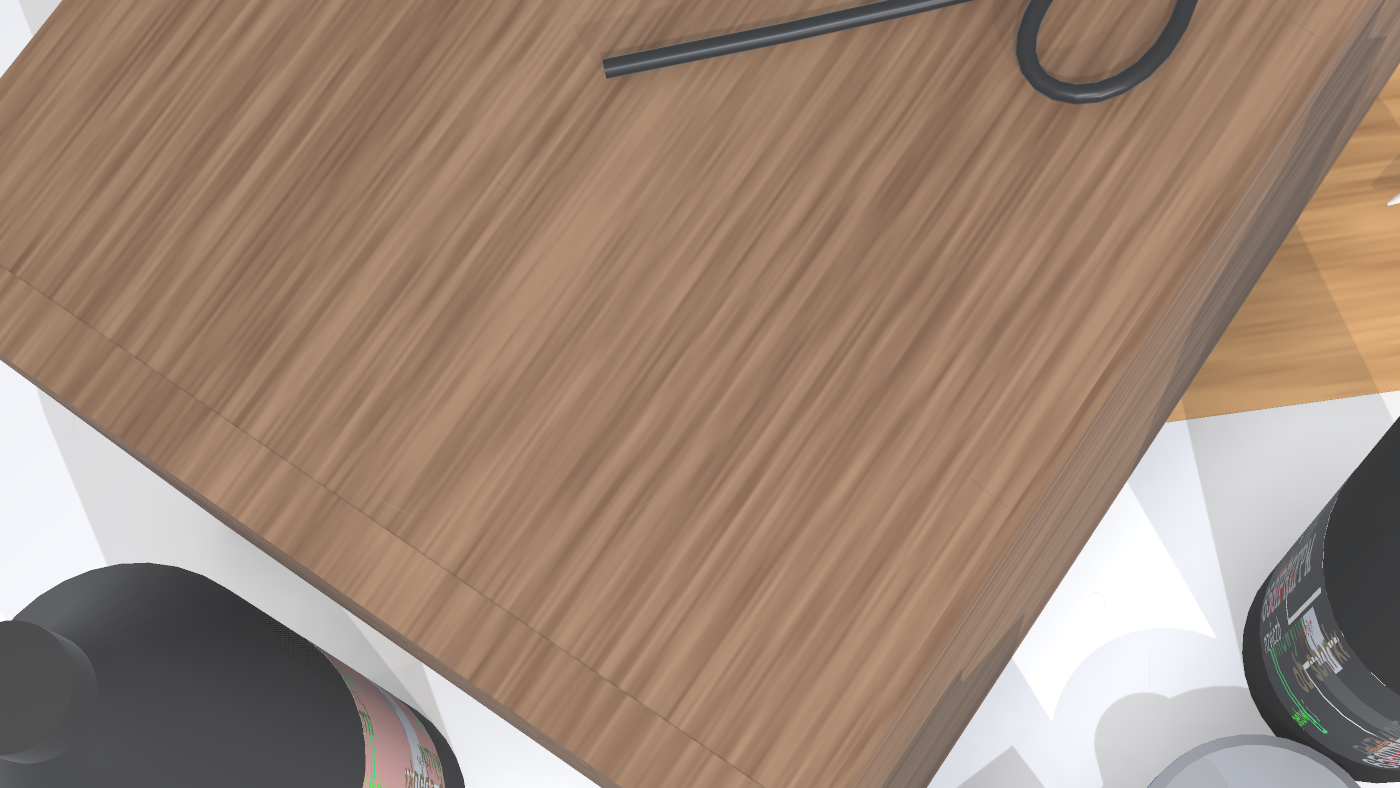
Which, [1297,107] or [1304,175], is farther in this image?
[1304,175]

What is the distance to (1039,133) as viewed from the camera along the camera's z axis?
514mm

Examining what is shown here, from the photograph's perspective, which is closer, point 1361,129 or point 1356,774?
point 1356,774

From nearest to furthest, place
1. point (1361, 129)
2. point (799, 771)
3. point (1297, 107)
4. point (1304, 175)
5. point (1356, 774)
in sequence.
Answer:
1. point (799, 771)
2. point (1297, 107)
3. point (1304, 175)
4. point (1356, 774)
5. point (1361, 129)

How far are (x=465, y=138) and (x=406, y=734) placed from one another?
248mm

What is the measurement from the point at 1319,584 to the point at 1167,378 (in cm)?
7.5

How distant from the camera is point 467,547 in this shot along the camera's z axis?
1.637ft

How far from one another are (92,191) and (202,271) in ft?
0.12

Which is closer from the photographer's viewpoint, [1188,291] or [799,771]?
[799,771]

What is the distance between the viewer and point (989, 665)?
0.69m

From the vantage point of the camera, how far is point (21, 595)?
820mm

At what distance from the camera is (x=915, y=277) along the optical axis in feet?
1.66

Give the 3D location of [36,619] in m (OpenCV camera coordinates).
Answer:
(-0.163, 0.055, 0.542)

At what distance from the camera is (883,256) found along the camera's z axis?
0.51 meters

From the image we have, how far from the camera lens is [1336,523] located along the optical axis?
24.09 inches

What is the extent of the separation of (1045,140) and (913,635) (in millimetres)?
120

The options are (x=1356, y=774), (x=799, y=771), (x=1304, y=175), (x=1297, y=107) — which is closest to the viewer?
(x=799, y=771)

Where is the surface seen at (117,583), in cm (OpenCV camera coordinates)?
(-14.7, 4.8, 55.9)

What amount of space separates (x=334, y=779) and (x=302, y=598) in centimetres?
21.5

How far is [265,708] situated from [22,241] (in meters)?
0.13

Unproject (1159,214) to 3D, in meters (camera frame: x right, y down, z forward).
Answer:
(0.105, -0.041, 0.506)

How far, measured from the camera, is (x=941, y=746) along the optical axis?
70.5cm

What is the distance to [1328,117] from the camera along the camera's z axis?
24.79 inches
